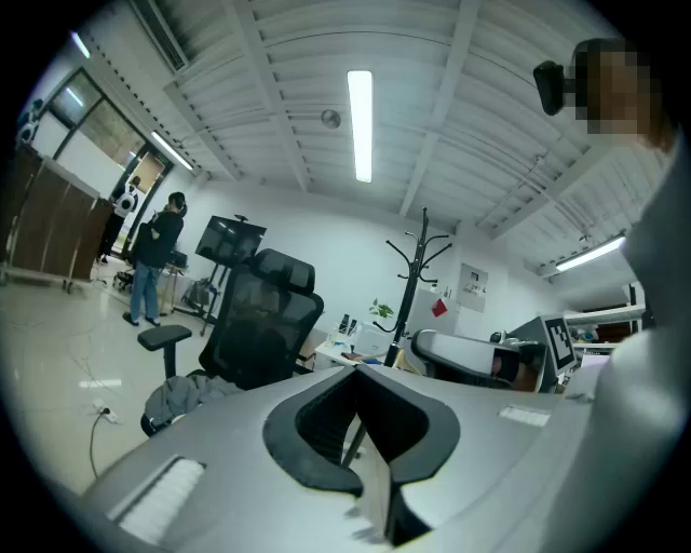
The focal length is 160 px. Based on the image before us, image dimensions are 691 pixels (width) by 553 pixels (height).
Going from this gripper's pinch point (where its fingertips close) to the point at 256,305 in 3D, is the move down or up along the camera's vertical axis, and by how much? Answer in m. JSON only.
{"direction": "down", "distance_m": 0.074}

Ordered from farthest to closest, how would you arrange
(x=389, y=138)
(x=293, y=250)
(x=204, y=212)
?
(x=204, y=212) → (x=293, y=250) → (x=389, y=138)

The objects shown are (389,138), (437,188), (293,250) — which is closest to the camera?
(389,138)

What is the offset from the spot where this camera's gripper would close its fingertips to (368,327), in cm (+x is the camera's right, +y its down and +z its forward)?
(13.9, 30.6, 104.5)

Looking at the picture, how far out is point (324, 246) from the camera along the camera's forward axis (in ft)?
7.506

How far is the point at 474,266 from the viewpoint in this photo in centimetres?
188.2

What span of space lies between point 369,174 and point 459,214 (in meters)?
1.476

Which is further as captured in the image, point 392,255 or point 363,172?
point 392,255

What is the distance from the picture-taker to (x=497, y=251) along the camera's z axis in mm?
1896

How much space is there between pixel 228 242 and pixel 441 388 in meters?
2.681

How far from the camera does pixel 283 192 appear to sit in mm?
2581

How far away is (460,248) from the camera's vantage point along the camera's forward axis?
6.404 ft

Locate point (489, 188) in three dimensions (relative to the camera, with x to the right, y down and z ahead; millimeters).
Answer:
(1643, -1052, 1400)

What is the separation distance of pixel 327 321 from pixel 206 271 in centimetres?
229.9

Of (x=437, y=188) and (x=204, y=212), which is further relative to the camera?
(x=204, y=212)

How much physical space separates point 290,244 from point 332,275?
0.806 m

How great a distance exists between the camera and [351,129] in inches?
55.70

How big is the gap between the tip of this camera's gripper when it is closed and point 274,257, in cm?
79.3

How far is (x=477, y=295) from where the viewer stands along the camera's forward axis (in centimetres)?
180.5

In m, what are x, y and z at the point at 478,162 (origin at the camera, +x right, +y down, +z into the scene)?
(1.345, -1.201, 1.199)

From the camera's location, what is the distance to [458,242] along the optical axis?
203.4 centimetres

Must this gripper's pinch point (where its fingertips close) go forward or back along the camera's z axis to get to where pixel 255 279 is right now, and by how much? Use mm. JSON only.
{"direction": "forward", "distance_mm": 634}

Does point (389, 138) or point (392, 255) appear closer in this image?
point (389, 138)

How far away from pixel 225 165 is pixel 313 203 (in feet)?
6.898

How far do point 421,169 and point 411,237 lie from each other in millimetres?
981

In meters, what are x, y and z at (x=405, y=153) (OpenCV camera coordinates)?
(0.634, -1.395, 1.507)

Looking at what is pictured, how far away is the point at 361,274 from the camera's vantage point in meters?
2.169
